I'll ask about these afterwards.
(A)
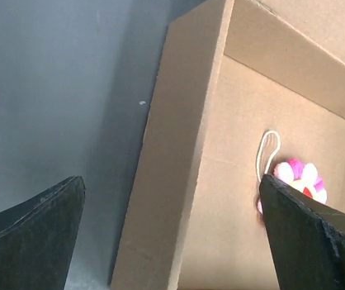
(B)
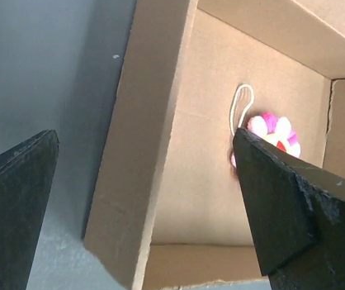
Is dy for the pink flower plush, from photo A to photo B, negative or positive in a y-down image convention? negative
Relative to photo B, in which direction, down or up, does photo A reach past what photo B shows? up
